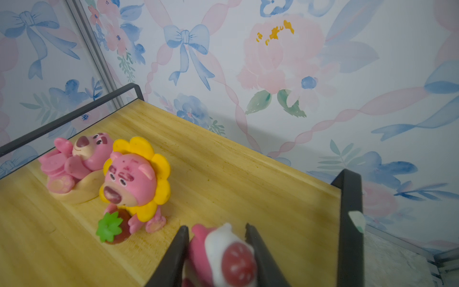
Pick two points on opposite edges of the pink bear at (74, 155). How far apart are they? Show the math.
Real size: about 4.0 cm
Edges: (62, 138), (87, 174)
Size in the image = sqrt((87 - 62)^2 + (174 - 138)^2) = 44 px
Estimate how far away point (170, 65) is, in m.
0.50
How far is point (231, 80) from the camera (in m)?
0.43
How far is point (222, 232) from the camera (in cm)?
7.7
